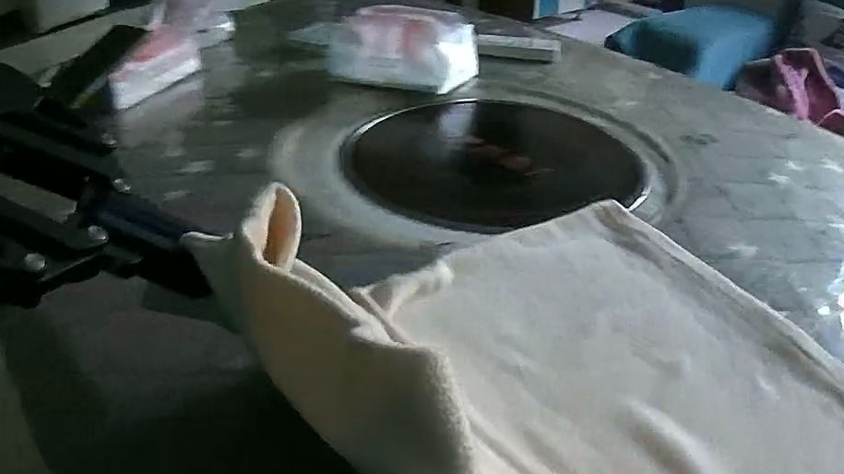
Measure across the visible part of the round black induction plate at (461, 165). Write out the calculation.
Physical size ≈ 23.9 cm
Edge pixels: (343, 165), (645, 165)
Size in pixels = 645 - 343 = 302 px
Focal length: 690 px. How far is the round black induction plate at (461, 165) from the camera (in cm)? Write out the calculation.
Depth = focal length × physical size / size in pixels = 690 × 23.9 / 302 = 54.6 cm
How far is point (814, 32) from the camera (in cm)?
158.2
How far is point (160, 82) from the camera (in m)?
0.617
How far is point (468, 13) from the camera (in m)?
0.883
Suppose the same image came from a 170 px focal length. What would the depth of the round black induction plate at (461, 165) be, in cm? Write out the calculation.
Depth = focal length × physical size / size in pixels = 170 × 23.9 / 302 = 13.5 cm
